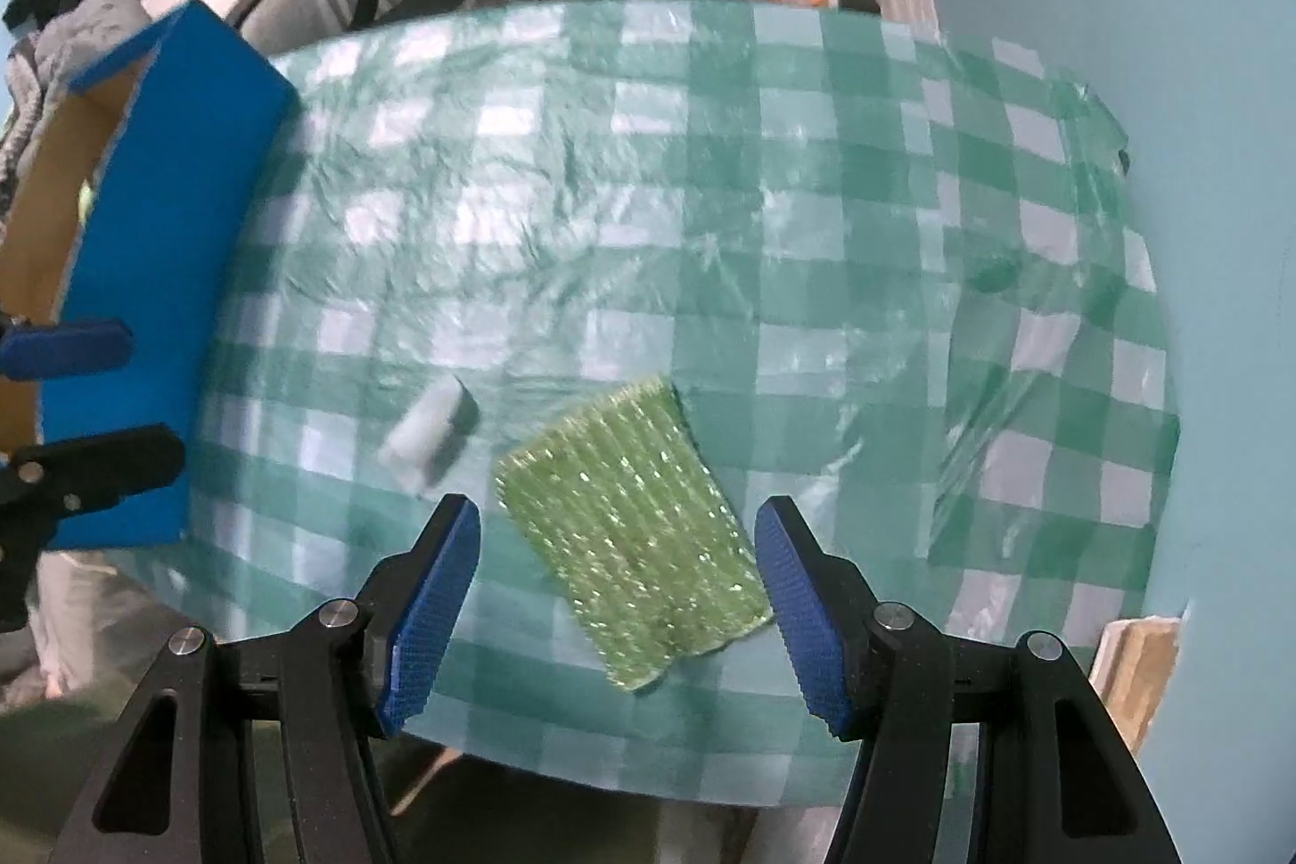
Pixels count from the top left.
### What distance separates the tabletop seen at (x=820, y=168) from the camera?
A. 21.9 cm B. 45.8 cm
A

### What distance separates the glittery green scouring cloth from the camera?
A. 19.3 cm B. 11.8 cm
A

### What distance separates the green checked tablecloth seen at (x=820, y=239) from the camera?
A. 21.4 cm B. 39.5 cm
A

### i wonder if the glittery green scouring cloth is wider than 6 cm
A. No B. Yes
B

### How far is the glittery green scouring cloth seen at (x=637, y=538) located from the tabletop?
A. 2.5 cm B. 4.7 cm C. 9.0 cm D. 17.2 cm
D

